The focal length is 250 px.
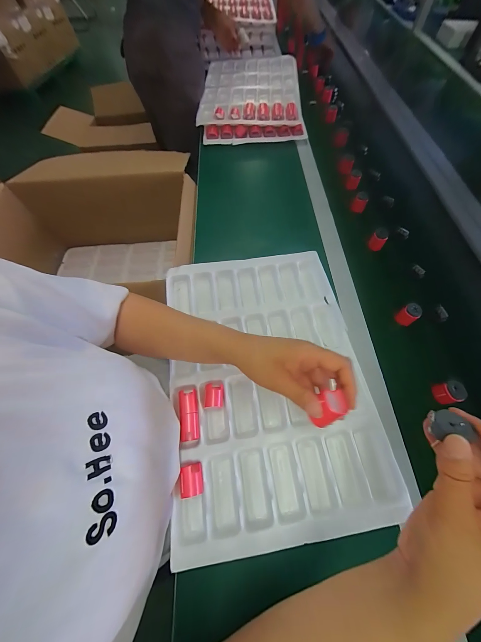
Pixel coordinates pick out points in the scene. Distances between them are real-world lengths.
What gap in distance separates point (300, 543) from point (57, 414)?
32.2 cm

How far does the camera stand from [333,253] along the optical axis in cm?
58.9

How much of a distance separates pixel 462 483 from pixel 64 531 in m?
0.29

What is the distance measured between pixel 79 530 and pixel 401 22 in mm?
2218

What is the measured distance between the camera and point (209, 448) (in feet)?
1.23

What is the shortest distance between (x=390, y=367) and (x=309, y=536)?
0.43 m

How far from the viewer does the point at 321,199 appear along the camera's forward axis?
0.63 m

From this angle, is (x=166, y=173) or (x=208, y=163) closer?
(x=166, y=173)

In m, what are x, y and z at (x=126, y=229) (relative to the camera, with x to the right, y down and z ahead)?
(-0.299, -0.252, 0.672)

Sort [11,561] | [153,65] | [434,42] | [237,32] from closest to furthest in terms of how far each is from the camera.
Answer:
[11,561] → [153,65] → [237,32] → [434,42]

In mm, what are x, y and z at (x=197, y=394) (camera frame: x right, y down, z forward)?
(-64, 116, 409)

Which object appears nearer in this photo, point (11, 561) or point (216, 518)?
point (11, 561)

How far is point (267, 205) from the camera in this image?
0.82 metres

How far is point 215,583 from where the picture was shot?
0.31 meters

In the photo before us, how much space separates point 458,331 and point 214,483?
1.949 feet

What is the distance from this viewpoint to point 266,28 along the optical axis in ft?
2.71

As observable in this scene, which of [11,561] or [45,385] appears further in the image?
[45,385]

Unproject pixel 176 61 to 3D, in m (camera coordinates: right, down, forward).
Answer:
(-0.178, -0.750, 0.684)

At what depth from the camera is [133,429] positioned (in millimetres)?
246

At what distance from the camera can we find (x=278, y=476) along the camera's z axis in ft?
1.21

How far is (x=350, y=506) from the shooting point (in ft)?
1.08

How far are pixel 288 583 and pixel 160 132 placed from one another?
1.29 meters

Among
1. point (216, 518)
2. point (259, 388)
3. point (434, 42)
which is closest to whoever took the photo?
point (216, 518)
